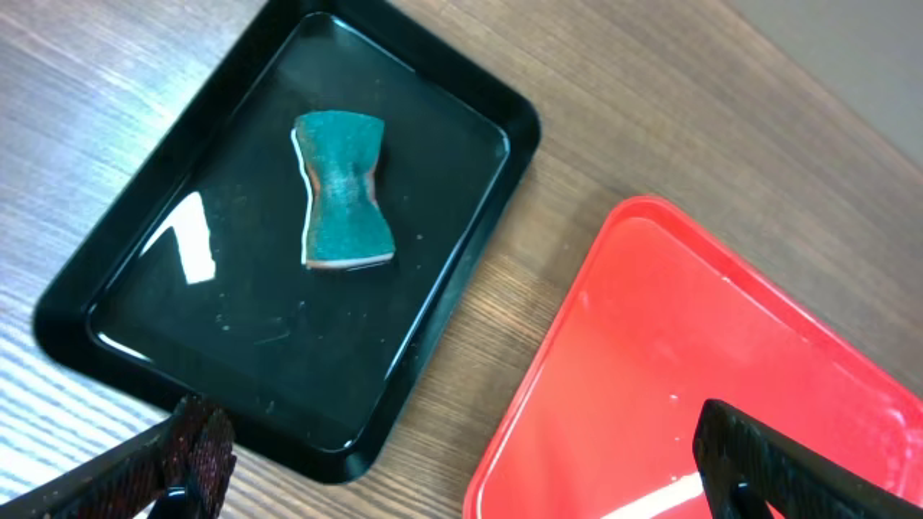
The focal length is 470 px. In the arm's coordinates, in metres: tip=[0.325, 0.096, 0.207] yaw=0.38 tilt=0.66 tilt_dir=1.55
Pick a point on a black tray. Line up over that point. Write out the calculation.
Black tray: pixel (303, 343)
Where the gripper would land: (362, 357)
Gap right in the picture ≈ -0.038 m
Gap up in the picture ≈ 0.009 m
Picture right, in the arm's axes = (cos(yaw), sin(yaw)) = (cos(0.38), sin(0.38)) = (0.929, 0.371)
Picture up, in the arm's axes = (-sin(yaw), cos(yaw)) = (-0.371, 0.929)
Move = gap right * picture right + gap up * picture up = -0.038 * (0.929, 0.371) + 0.009 * (-0.371, 0.929) = (-0.039, -0.006) m
Target = tip + move = (0.325, 0.096) + (-0.039, -0.006) = (0.286, 0.090) m
Length of the move = sqrt((-0.039)^2 + (-0.006)^2) = 0.039 m
Lined up to begin with (within 0.02 m)? 0.039 >= 0.02, so no
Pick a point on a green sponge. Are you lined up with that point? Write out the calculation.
Green sponge: pixel (348, 240)
Where the gripper would land: (362, 357)
Gap right in the picture ≈ -0.015 m
Gap up in the picture ≈ 0.071 m
Picture right, in the arm's axes = (cos(yaw), sin(yaw)) = (cos(0.38), sin(0.38)) = (0.929, 0.371)
Picture up, in the arm's axes = (-sin(yaw), cos(yaw)) = (-0.371, 0.929)
Move = gap right * picture right + gap up * picture up = -0.015 * (0.929, 0.371) + 0.071 * (-0.371, 0.929) = (-0.040, 0.060) m
Target = tip + move = (0.325, 0.096) + (-0.040, 0.060) = (0.285, 0.156) m
Length of the move = sqrt((-0.040)^2 + 0.060^2) = 0.072 m
Lined up (within 0.02 m)? 0.072 >= 0.02, so no
